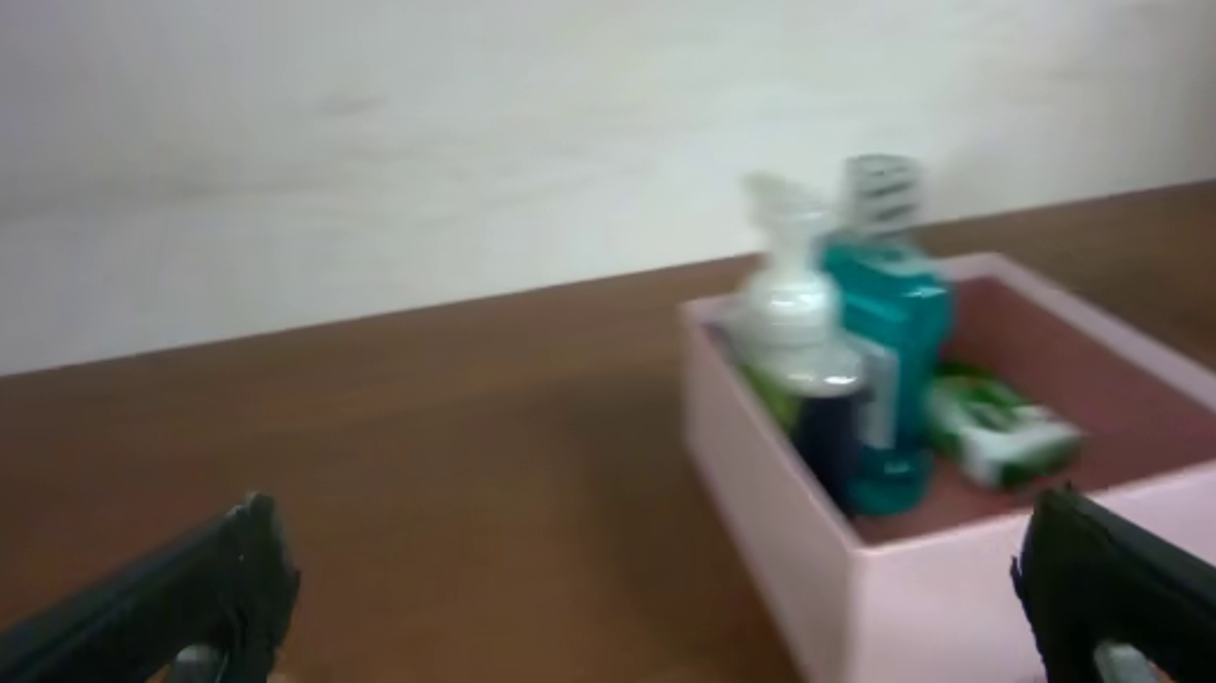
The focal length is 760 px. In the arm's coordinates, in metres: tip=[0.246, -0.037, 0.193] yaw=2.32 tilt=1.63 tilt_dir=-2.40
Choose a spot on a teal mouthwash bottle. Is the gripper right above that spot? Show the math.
Teal mouthwash bottle: pixel (896, 293)
Spot straight below the gripper: below the picture
Error right in the picture ≈ 0.101 m
Error up in the picture ≈ 0.227 m
Picture right, in the arm's axes = (cos(yaw), sin(yaw)) = (cos(2.32), sin(2.32)) = (-0.681, 0.732)
Picture up, in the arm's axes = (-sin(yaw), cos(yaw)) = (-0.732, -0.681)
Move = error right · picture right + error up · picture up = 0.101 · (-0.681, 0.732) + 0.227 · (-0.732, -0.681) = (-0.235, -0.081) m
Goal = tip + move = (0.246, -0.037) + (-0.235, -0.081) = (0.011, -0.118) m
Distance to move = √((-0.235)² + (-0.081)²) = 0.249 m
Lined up (within 0.02 m)? 0.249 ≥ 0.02, so no
